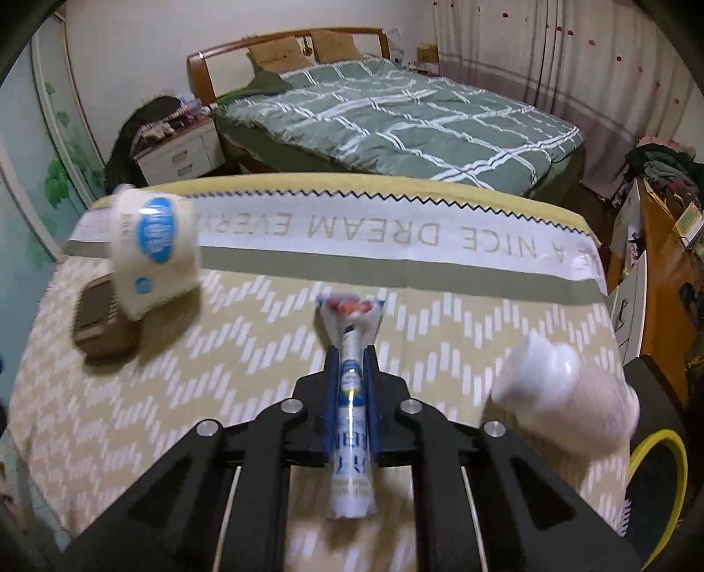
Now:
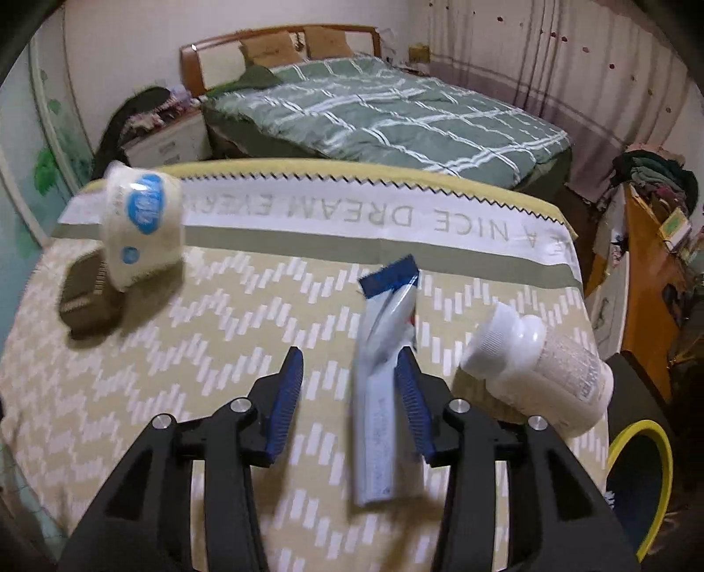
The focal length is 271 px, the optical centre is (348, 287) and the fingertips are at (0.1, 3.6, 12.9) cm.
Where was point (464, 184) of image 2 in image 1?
[490, 197]
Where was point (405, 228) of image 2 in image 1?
[431, 248]
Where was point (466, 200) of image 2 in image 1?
[493, 215]
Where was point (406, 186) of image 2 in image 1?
[431, 201]
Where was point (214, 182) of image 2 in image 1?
[229, 200]
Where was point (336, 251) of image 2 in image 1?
[361, 274]
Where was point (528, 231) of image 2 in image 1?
[555, 245]
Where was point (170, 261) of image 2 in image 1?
[185, 287]
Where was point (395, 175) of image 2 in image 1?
[419, 189]
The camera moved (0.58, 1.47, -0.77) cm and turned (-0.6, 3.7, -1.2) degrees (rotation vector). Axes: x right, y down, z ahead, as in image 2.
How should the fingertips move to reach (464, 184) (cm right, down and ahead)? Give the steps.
Same point in image 1: (490, 197)
Lens distortion: too large to triangulate
Depth ≈ 21.0 cm
Right of the camera ≈ 10.1 cm
Down from the camera ≈ -9.1 cm
Offset = (right, down, depth) - fingertips = (10.1, -9.1, 21.0) - (0.1, 3.6, 12.9) = (10.0, -12.7, 8.1) cm
Between the fingers? no
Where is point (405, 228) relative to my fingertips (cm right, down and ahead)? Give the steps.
Same point in image 1: (431, 248)
Lens distortion: small
With the camera's turn undone = (431, 248) rotated by (0.6, -3.7, 1.2) degrees = (413, 247)
Shift in y = 247 - 228 = 19 px
Pixels from centre = 247 - 287 = -40 px
Depth = (focal length · move down - pixels from centre · move ahead) / shift = (271 · 1.47 - (-40) · (-0.77)) / 19 = (398.37 - 30.8) / 19 = 367.57 / 19 = 19.3 cm
Right of the camera = (x - centre x) · depth / focal length = (405 - 348) · 19.3 / 271 = 4.1 cm
Down from the camera = (y - centre y) · depth / focal length = (228 - 287) · 19.3 / 271 = -4.2 cm
Offset = (right, down, depth) - fingertips = (4.1, -4.2, 19.3) - (0.1, 3.6, 12.9) = (4.0, -7.8, 6.4) cm
Between the fingers? no
